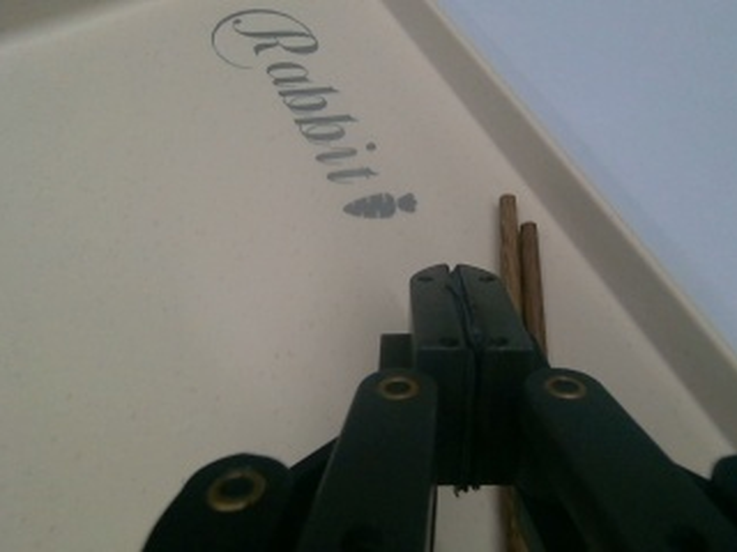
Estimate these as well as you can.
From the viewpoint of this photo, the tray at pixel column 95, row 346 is 13.0 centimetres away.
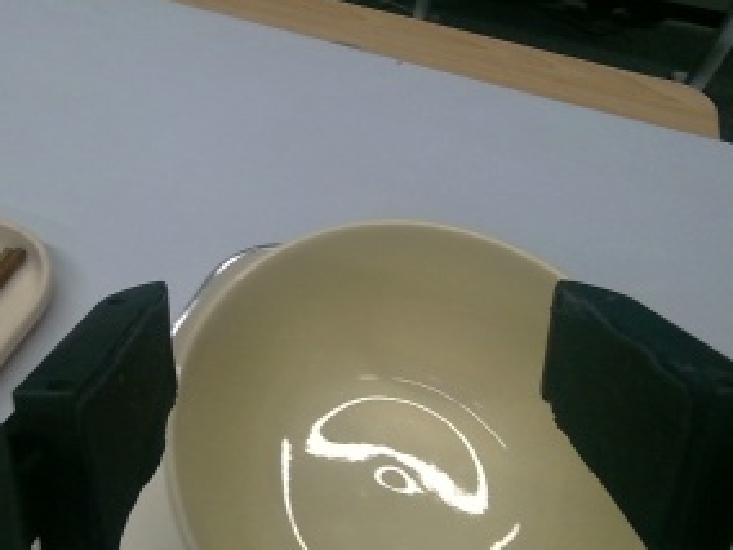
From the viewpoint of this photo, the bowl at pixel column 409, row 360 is 18.7 centimetres away.
